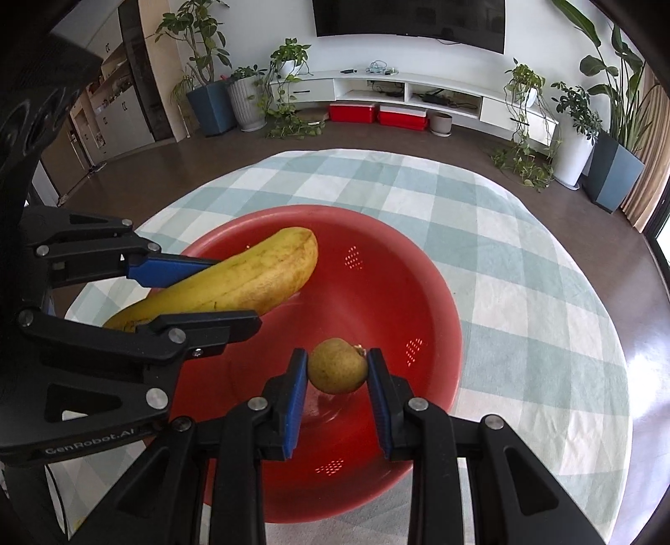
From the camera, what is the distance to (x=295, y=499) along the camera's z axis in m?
0.08

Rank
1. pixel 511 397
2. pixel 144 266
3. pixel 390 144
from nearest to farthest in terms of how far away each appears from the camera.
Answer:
pixel 144 266 → pixel 511 397 → pixel 390 144

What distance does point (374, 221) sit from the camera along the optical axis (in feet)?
0.55

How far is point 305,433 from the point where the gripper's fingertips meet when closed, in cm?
5.7

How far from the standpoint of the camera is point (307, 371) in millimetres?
113

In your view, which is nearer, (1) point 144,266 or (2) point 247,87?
(1) point 144,266

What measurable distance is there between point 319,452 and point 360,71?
2107 mm

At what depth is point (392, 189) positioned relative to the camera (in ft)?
0.93

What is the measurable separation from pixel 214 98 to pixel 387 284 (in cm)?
242.2

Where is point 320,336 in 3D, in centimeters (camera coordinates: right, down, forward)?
(-1.2, 3.2, 18.2)

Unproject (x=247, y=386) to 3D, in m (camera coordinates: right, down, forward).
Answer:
(-0.063, 0.068, 0.166)

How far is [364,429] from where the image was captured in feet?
0.42

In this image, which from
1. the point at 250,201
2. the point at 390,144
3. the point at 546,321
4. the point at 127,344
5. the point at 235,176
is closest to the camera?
the point at 127,344

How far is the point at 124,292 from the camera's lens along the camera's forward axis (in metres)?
0.22

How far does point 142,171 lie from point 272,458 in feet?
9.53

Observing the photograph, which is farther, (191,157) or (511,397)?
(191,157)

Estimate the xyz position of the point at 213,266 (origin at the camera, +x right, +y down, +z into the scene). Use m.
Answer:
(-0.062, -0.012, 0.120)

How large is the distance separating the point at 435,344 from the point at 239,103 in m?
2.28

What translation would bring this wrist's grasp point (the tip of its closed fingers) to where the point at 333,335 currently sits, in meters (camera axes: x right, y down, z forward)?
(-0.003, -0.005, 0.052)

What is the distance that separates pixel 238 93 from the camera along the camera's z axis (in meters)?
1.49

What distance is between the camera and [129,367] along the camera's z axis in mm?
62

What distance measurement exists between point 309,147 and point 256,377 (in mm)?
1609

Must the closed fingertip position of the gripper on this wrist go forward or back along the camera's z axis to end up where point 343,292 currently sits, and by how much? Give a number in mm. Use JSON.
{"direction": "forward", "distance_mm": 63}

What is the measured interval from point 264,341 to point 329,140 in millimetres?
1653

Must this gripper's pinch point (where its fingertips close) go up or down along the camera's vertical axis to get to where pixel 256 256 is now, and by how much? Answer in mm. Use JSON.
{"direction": "up", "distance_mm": 54}

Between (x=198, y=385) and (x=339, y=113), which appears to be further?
(x=339, y=113)

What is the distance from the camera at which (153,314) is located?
100mm
